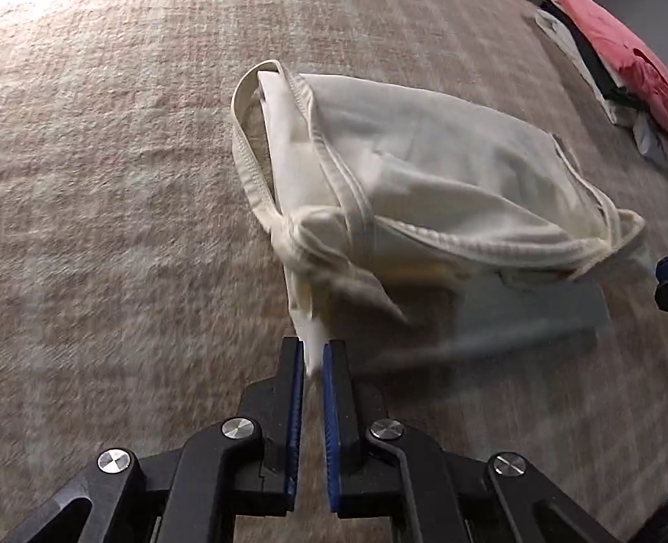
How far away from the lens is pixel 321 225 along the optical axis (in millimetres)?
151

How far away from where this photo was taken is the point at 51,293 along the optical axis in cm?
12.9

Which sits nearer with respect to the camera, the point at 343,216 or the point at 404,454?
the point at 404,454

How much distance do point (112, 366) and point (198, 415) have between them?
0.124 ft

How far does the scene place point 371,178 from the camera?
168 millimetres

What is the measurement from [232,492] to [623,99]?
49.9 centimetres

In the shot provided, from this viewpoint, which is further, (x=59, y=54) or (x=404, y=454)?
(x=59, y=54)

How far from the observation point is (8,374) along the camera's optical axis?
0.112m

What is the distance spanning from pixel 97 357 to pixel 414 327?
0.136 meters

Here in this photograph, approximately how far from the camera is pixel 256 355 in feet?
0.493

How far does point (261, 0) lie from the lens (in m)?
0.231

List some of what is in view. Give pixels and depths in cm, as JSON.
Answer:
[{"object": "plaid blanket", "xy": [53, 165], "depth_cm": 14.6}]

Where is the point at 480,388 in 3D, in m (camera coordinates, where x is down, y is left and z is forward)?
(0.057, -0.072, 0.178)

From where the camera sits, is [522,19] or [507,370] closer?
[507,370]

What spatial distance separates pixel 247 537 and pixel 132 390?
0.072 meters

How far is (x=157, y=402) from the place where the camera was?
131mm

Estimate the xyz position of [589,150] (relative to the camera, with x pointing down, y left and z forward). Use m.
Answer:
(-0.111, -0.244, 0.307)

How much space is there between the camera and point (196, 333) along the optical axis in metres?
0.145
